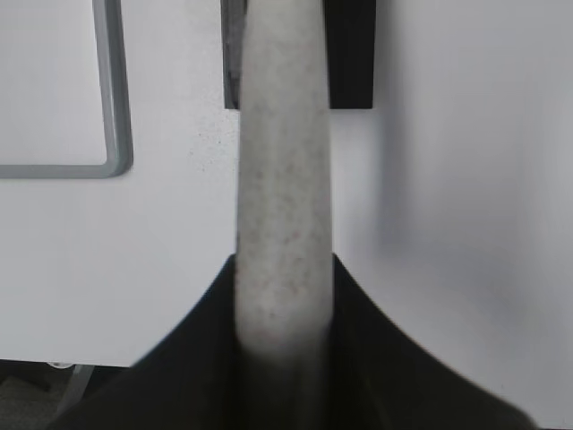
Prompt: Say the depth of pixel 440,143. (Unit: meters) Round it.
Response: 0.24 meters

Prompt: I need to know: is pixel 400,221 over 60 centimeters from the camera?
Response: no

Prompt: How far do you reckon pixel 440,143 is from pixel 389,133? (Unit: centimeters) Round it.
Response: 3 centimeters

